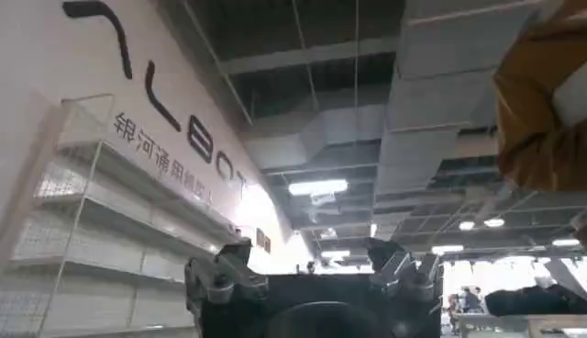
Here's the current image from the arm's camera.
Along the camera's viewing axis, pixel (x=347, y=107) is 5.11 m out.
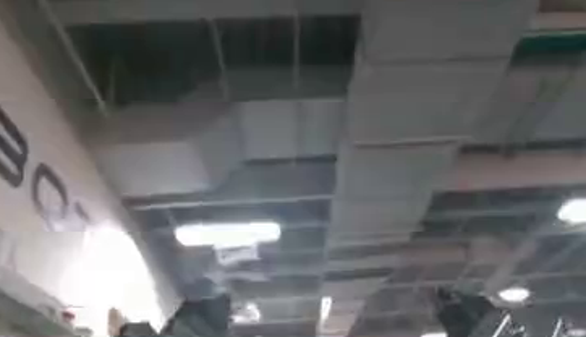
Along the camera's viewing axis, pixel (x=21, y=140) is 4.02 m out.
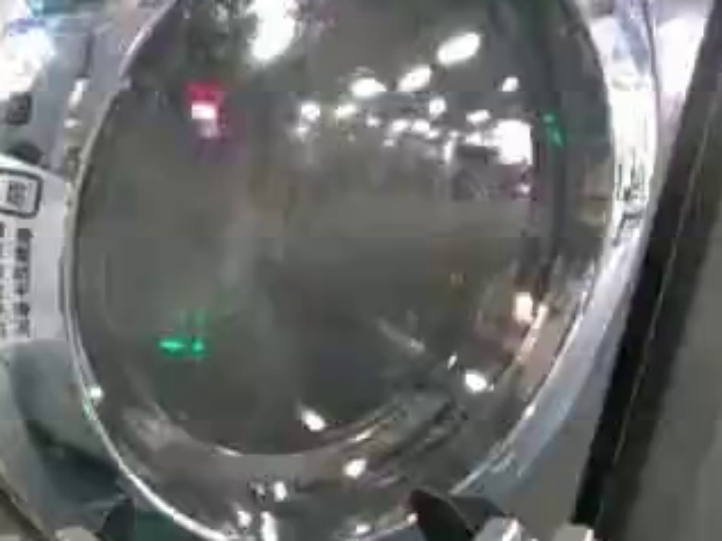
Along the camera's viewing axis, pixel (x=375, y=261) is 0.61 m out.
